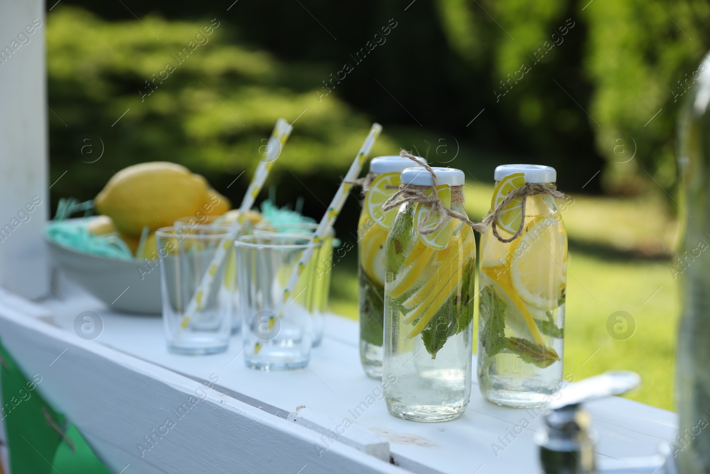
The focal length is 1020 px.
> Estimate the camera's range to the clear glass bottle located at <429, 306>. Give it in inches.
It's about 26.6 inches away.
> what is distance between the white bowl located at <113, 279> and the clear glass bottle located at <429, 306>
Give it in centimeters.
Just about 37.0 centimeters.
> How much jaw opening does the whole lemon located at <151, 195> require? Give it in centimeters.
It measures about 6.1 centimeters.
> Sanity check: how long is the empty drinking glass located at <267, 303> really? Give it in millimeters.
I'd guess 106 millimeters.
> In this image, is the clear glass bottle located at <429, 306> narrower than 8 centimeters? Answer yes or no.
yes
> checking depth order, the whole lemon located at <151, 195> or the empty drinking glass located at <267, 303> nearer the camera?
The empty drinking glass.
